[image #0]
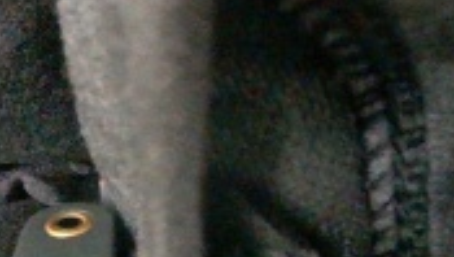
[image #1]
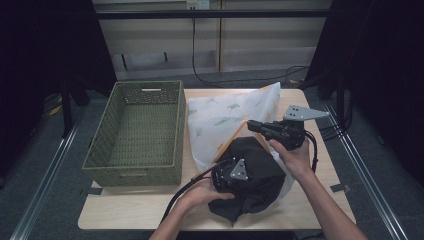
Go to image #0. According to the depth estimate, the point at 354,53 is 6.9 cm from the camera.
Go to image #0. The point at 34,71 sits 10.2 cm from the camera.
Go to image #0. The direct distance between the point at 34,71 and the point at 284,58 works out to 5.3 cm.
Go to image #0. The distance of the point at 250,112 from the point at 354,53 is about 1.5 cm.
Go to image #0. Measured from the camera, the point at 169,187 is 6.5 cm away.
